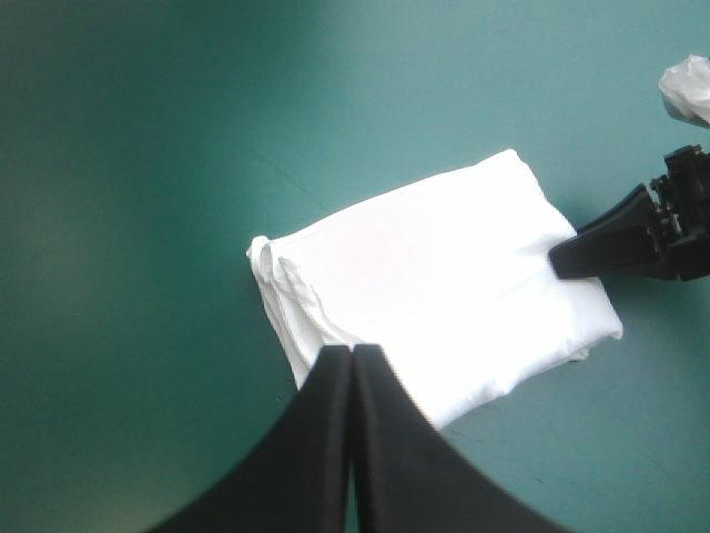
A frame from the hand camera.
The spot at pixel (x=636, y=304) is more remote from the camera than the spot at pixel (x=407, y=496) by 0.334 metres.
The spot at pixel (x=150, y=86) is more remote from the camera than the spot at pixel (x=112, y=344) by 0.075 metres.
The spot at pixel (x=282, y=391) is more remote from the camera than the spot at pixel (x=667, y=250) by 0.057 metres.
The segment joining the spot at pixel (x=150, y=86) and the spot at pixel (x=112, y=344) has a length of 0.222 metres.
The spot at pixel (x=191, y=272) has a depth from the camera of 0.418 metres.
